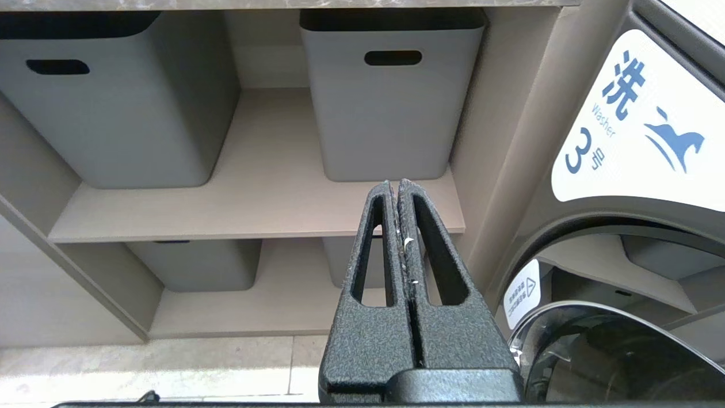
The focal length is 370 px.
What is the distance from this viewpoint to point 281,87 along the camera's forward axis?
918 millimetres

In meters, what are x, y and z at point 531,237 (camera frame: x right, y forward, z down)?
(0.183, 0.400, 0.036)

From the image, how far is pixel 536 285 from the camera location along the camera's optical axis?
0.372 metres

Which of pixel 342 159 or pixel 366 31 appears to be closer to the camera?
pixel 366 31

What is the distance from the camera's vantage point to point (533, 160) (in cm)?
44.4

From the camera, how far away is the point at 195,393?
0.859m

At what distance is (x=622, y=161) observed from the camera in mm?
253

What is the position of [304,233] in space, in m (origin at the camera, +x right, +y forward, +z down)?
(-0.101, 0.638, 0.051)

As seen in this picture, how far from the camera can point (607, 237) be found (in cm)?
28.7

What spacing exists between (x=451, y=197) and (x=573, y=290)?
36.9 cm

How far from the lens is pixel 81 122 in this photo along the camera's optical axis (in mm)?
564

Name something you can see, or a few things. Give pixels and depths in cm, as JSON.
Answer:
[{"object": "grey tubs", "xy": [387, 94], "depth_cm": 55.1}]

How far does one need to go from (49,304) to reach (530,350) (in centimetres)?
91.0

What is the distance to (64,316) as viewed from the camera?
0.803 meters

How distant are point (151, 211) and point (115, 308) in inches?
11.76

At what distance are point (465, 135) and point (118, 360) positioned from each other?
972 mm

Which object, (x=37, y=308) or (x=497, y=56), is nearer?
(x=497, y=56)

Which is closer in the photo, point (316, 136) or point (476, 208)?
point (476, 208)
